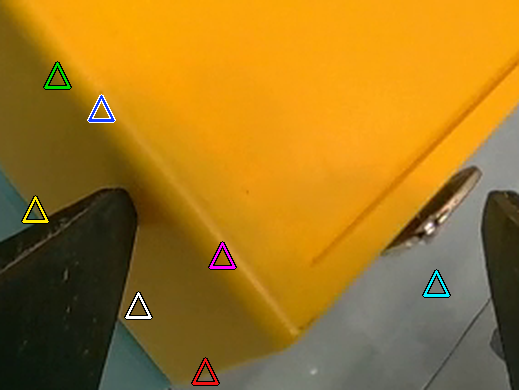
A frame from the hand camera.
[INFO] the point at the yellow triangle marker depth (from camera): 206 mm.
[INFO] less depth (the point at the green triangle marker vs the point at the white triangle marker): The point at the green triangle marker.
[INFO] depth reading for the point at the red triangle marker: 187 mm.
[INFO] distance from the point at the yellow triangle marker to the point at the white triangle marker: 41 mm.
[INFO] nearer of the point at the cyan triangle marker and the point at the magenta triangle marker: The point at the magenta triangle marker.
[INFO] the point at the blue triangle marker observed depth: 148 mm.
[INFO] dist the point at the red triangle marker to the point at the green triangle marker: 83 mm.
